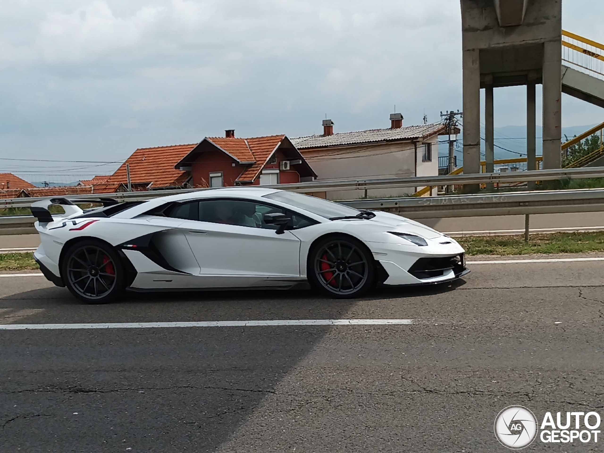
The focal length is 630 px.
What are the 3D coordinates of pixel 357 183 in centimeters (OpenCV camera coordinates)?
(99, -77, 1129)

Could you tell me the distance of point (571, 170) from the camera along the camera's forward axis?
10672 millimetres

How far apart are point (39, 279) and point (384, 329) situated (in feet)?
18.6

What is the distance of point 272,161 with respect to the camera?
40.1m

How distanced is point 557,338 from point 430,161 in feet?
138

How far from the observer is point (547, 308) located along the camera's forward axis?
5.71 metres

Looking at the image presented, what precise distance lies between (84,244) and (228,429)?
4.16 meters

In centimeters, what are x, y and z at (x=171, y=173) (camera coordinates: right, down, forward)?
(-889, -359, 4312)

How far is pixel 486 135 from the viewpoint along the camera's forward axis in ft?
88.0

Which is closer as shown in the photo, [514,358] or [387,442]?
[387,442]

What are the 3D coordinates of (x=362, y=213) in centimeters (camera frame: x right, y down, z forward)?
(70, -15, 728)

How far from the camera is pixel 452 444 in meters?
3.27

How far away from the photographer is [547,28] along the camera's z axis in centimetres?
1778

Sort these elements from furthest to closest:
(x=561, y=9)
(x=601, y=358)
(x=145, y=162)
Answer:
(x=145, y=162) > (x=561, y=9) > (x=601, y=358)

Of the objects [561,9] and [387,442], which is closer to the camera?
[387,442]

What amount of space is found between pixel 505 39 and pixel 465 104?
219 centimetres

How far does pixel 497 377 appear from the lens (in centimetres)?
411

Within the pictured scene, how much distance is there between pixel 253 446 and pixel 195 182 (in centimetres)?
3769

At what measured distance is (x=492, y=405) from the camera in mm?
3682

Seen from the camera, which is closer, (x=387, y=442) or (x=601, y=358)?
(x=387, y=442)

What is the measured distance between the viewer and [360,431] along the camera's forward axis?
3.48 m

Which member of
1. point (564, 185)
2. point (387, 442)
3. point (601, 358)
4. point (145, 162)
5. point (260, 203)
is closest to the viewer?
point (387, 442)

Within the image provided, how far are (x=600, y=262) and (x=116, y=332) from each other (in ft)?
18.6
